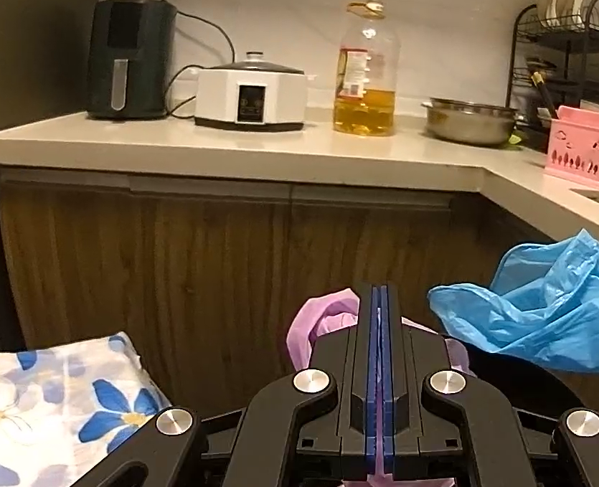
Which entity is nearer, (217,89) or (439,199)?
(439,199)

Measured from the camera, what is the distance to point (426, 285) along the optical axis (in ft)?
2.702

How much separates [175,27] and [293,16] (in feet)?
1.139

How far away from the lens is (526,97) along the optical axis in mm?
1185

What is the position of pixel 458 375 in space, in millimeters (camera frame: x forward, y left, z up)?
(81, -31, -27)

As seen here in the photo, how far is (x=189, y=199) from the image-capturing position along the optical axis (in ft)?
2.447

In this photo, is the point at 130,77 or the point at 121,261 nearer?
the point at 121,261

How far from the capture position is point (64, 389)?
0.368 metres

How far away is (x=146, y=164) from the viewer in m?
0.708

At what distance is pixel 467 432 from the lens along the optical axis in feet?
0.220

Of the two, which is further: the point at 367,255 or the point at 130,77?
the point at 130,77

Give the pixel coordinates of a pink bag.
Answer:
(313, 323)

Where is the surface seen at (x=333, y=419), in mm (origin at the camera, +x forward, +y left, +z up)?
(79, -5, -34)

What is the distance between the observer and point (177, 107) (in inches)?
44.28

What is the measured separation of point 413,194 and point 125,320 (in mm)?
612

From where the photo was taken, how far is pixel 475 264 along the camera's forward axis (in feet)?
2.541

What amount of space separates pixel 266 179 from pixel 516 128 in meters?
0.838

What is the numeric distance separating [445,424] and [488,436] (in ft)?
0.036
